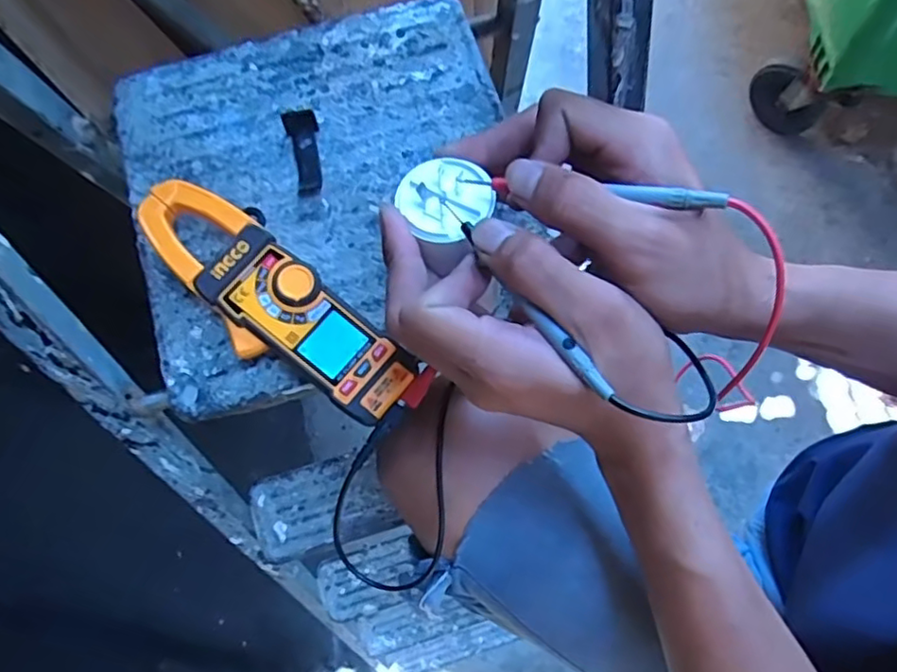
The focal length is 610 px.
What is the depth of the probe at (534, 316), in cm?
28.1
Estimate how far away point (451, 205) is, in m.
0.300
